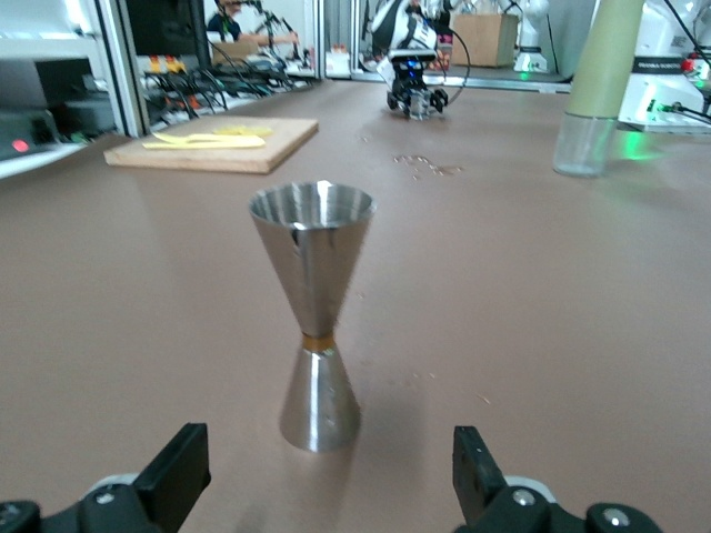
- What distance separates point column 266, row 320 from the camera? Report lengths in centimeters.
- 29.0 cm
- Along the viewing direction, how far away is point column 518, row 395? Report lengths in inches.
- 9.2 in
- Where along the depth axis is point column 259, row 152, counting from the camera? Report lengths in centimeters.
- 61.6 cm
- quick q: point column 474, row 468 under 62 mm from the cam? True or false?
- False
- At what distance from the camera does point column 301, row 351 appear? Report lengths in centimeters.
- 19.2 cm
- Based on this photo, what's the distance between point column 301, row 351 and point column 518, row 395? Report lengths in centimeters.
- 12.5 cm
